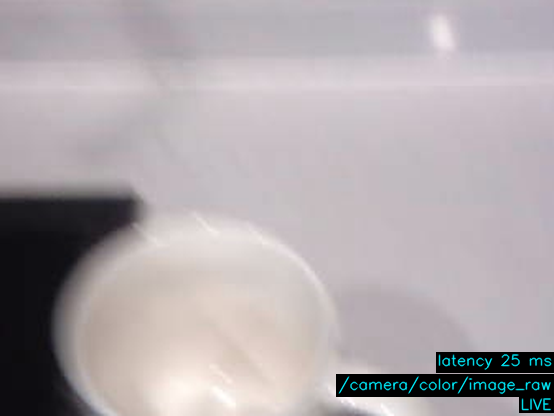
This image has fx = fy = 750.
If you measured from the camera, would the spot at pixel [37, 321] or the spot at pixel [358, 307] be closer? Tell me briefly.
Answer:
Closer: the spot at pixel [358, 307]
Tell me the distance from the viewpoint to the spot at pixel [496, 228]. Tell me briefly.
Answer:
39.1 centimeters.
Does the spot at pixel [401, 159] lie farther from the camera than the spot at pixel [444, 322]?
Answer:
Yes.
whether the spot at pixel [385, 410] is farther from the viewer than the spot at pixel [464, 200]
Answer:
No.
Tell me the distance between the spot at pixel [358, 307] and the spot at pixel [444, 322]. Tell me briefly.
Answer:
roughly 4.0 centimeters
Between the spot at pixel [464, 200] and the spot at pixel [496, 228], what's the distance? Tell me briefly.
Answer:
Close to 2.5 centimeters.
